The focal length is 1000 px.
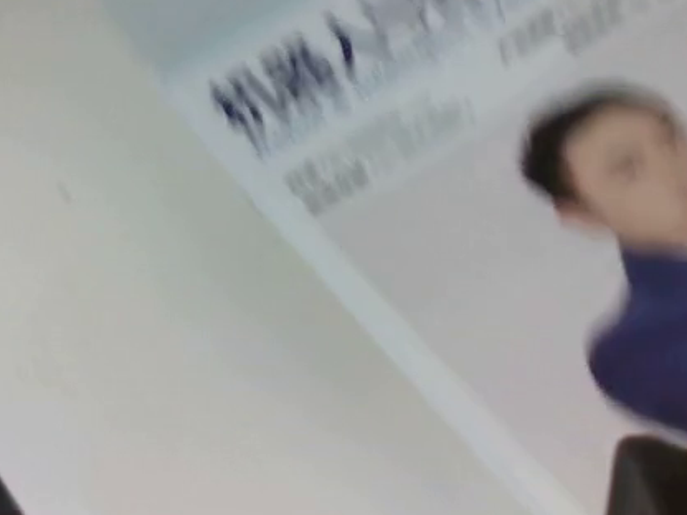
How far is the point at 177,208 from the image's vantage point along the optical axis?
31.8 centimetres

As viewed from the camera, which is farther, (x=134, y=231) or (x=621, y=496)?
(x=134, y=231)

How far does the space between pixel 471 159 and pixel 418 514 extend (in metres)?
0.113

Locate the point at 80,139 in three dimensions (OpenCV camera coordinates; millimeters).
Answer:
(-89, -40, 334)

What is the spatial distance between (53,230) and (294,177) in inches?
3.15

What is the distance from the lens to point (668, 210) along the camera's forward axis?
11.92 inches

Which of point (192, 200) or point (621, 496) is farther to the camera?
point (192, 200)

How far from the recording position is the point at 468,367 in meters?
0.290

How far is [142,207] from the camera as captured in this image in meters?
0.320

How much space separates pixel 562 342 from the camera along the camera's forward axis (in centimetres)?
28.9

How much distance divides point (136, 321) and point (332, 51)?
11.7cm

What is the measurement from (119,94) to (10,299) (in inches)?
3.18

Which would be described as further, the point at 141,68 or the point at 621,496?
the point at 141,68

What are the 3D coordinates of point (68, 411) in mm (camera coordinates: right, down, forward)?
(-81, 46, 292)

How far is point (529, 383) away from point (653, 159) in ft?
0.268

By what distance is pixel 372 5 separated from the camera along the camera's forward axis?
1.163 feet

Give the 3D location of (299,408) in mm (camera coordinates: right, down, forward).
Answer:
(-13, 43, 286)

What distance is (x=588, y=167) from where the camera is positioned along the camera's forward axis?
1.027 ft

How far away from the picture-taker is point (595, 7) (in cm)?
34.1

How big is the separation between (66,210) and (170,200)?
0.035 metres

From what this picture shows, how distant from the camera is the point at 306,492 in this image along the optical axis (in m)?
0.276
